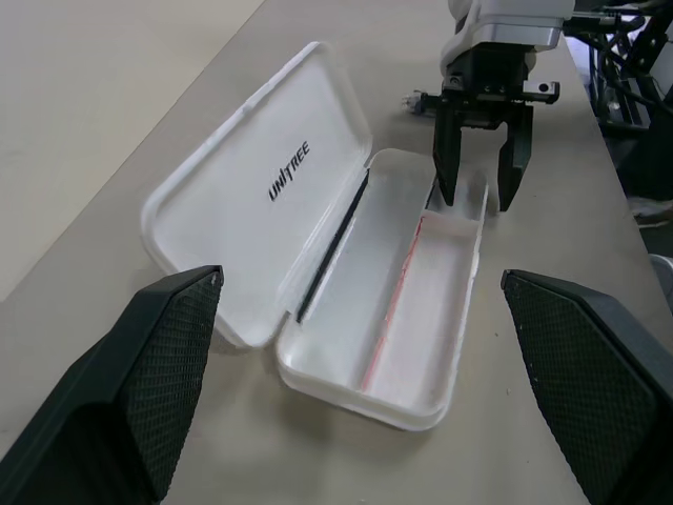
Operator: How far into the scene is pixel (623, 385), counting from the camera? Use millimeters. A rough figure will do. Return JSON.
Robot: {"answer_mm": 62}
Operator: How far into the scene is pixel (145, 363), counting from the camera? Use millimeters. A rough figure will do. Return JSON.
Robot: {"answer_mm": 63}
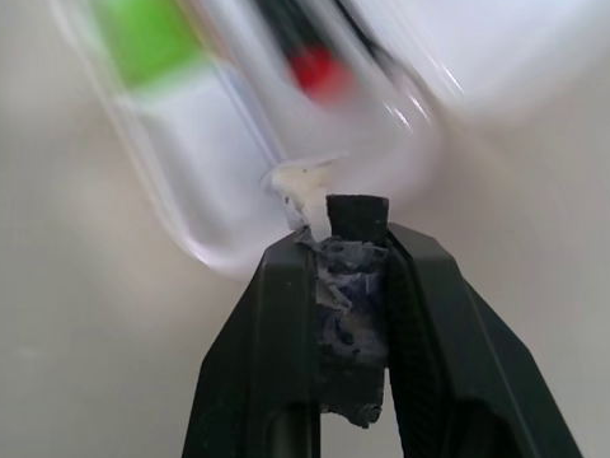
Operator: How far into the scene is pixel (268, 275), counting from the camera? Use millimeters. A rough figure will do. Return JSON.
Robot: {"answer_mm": 75}
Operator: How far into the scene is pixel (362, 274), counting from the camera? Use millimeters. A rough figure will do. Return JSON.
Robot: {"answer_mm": 84}
